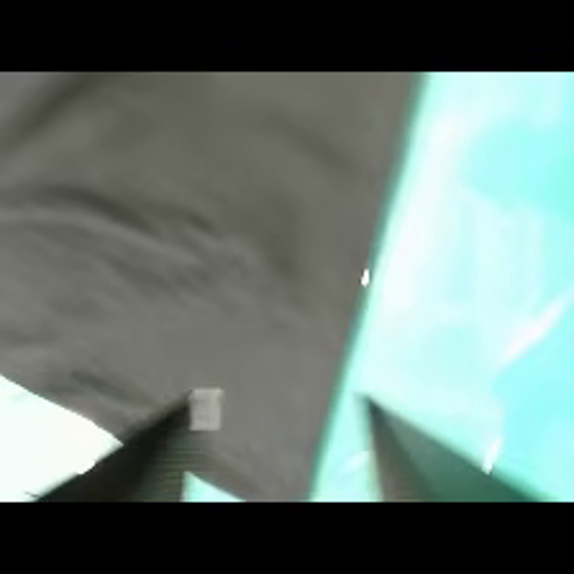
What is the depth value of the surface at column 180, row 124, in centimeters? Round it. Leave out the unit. 30
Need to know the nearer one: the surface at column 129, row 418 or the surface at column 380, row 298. surface at column 380, row 298
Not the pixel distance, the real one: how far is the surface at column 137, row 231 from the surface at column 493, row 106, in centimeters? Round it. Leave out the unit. 20
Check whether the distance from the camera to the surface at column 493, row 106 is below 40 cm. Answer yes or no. Yes
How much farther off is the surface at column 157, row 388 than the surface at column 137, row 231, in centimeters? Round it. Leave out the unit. 6
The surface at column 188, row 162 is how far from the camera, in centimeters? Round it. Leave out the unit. 30
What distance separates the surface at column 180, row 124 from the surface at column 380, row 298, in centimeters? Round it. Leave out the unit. 13
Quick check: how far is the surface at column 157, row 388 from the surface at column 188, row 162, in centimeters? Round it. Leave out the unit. 16
